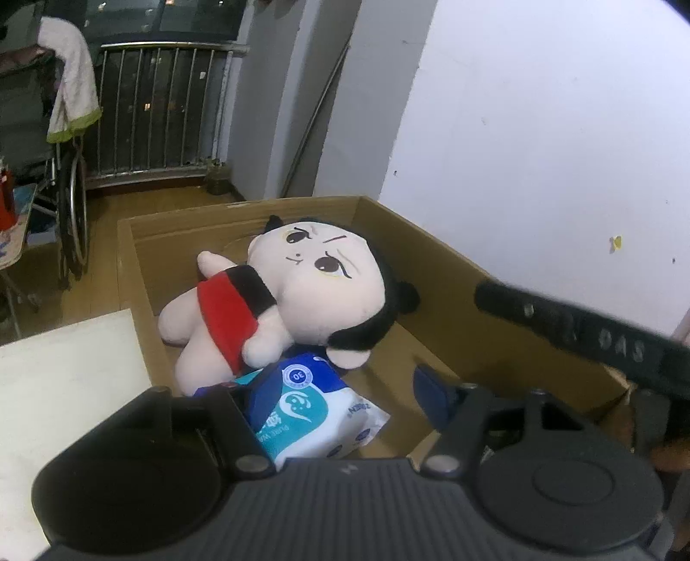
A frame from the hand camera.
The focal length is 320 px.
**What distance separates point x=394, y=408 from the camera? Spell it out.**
two hundred ninety-one millimetres

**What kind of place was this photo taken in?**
Indoors, in a room with pale walls

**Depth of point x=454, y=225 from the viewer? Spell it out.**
one thousand one millimetres

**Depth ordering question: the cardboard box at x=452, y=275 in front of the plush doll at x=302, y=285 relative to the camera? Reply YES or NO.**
NO

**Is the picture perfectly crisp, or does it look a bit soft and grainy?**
It looks a bit soft and grainy.

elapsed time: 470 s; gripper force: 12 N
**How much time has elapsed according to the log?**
The elapsed time is 470 s.

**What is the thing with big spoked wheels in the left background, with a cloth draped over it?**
A wheelchair

